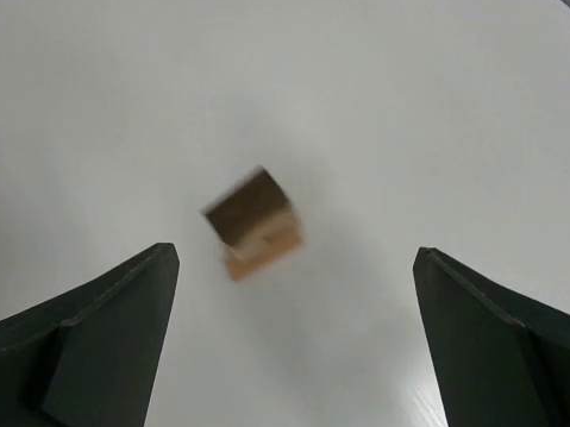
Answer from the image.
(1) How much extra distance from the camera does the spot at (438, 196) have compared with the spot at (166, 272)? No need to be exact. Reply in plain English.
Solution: Depth difference is 29 cm.
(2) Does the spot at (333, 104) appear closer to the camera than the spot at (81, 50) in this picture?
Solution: Yes
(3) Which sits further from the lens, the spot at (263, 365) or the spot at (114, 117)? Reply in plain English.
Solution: The spot at (114, 117), I'd say.
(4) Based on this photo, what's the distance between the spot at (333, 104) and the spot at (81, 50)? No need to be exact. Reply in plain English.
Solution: About 32 cm.
